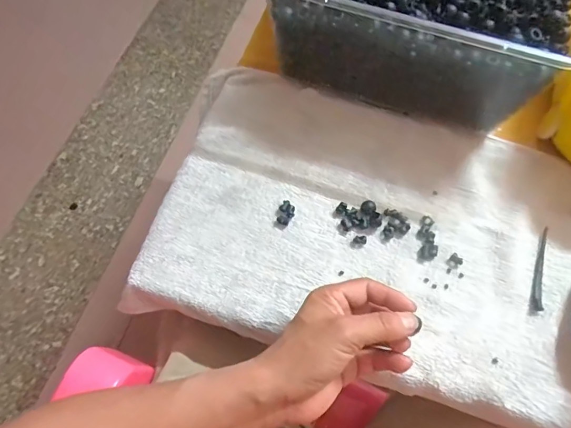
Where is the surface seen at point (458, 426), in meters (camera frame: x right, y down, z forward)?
(0.183, 0.225, 0.444)

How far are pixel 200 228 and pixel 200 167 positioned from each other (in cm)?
7.1

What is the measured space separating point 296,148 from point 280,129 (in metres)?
0.031

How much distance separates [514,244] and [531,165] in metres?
0.103

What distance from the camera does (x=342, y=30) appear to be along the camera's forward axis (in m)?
0.398

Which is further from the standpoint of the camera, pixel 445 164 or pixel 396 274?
pixel 445 164

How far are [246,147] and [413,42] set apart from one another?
200mm

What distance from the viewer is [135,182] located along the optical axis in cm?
100.8

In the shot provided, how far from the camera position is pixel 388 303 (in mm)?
344

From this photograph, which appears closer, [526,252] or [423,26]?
[423,26]

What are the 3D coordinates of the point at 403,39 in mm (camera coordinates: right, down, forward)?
(111, -164, 395)

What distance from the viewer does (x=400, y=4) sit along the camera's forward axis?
0.403 m

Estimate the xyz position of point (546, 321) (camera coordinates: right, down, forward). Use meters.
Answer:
(0.244, 0.100, 0.393)

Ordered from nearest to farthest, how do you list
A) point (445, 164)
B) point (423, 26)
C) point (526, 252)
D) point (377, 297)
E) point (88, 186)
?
point (377, 297), point (423, 26), point (526, 252), point (445, 164), point (88, 186)

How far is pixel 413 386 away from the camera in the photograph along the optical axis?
0.376 m

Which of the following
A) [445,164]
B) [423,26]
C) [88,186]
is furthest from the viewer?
[88,186]

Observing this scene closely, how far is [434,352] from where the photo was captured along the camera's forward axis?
0.382m

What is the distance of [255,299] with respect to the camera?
39.6 centimetres

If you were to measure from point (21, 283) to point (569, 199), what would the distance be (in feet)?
3.237

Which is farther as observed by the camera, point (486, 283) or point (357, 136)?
point (357, 136)

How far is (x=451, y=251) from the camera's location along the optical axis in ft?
1.381

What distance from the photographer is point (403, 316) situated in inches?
12.67

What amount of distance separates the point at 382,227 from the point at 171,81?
0.940 meters
